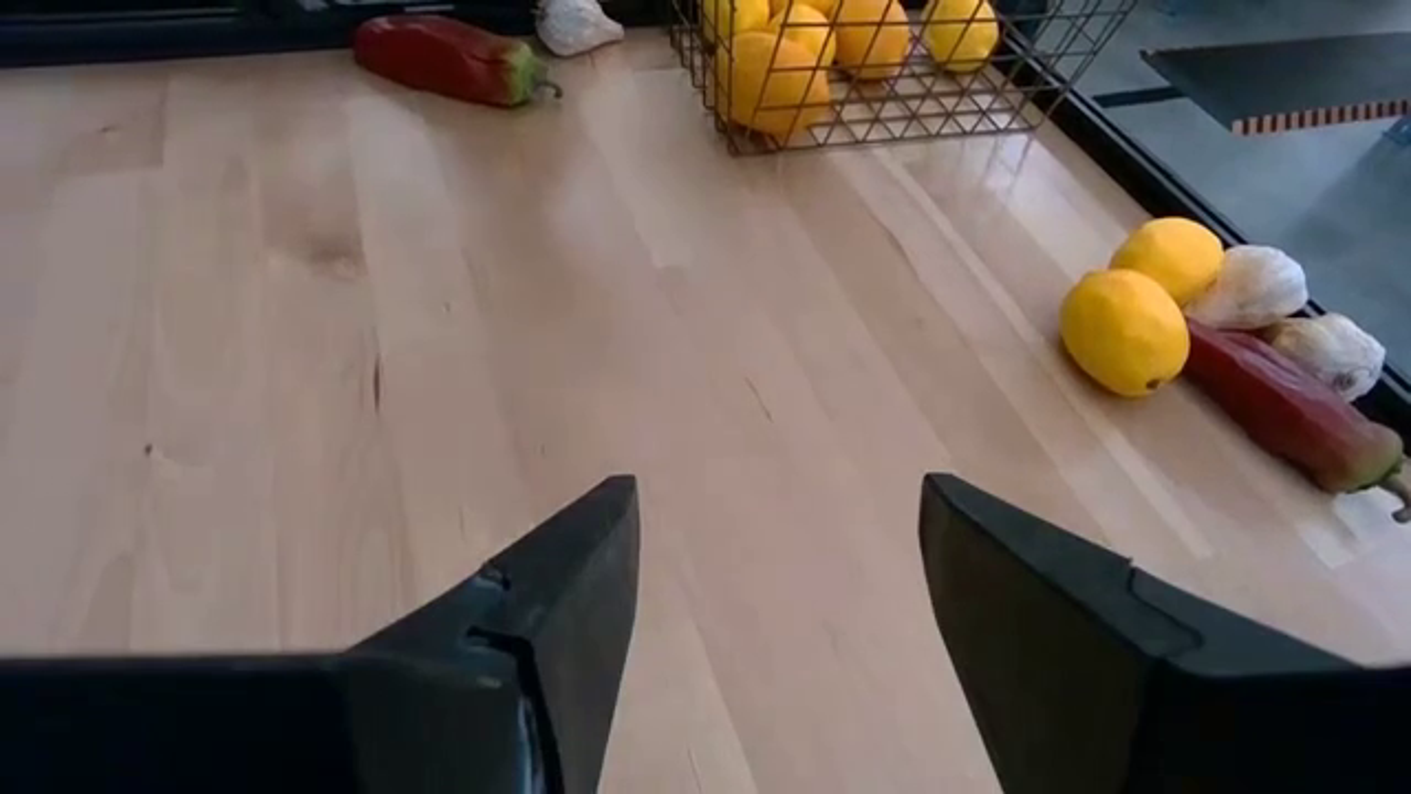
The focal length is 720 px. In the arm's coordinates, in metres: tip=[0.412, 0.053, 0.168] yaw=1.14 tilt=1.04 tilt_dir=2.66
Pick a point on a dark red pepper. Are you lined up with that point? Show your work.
Dark red pepper: pixel (1293, 409)
Spot straight below the gripper: (692, 763)
Error right in the image ≈ 0.288 m
Error up in the image ≈ 0.154 m
Image right, in the arm's axes = (cos(yaw), sin(yaw)) = (cos(1.14), sin(1.14)) = (0.418, 0.909)
Image up, in the arm's axes = (-sin(yaw), cos(yaw)) = (-0.909, 0.418)
Move = error right × image right + error up × image up = 0.288 × (0.418, 0.909) + 0.154 × (-0.909, 0.418) = (-0.020, 0.326) m
Goal = tip + move = (0.412, 0.053) + (-0.020, 0.326) = (0.392, 0.379) m
Distance to move = √((-0.020)² + 0.326²) = 0.327 m
Lined up (within 0.02 m)? 0.327 ≥ 0.02, so no
